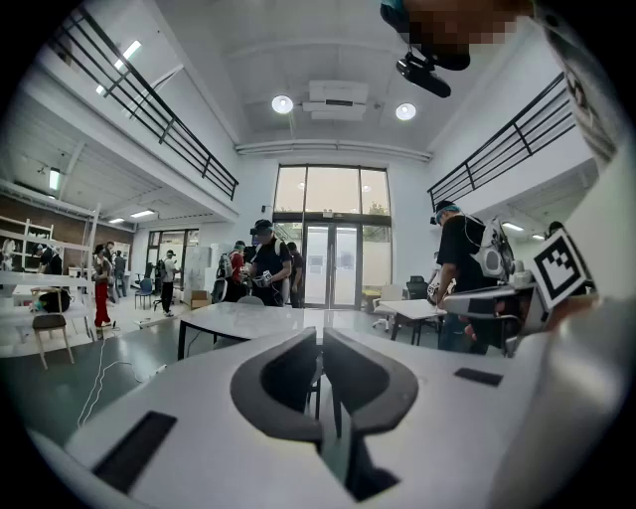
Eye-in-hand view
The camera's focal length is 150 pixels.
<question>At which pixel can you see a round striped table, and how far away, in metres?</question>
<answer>No round striped table in this image</answer>
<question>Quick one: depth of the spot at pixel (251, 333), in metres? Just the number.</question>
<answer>0.78</answer>
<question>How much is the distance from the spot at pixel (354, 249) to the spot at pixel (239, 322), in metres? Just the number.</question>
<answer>3.80</answer>
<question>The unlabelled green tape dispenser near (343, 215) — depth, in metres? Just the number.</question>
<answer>Not in this picture</answer>
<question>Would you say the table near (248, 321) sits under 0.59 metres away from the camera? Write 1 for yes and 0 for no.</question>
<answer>0</answer>
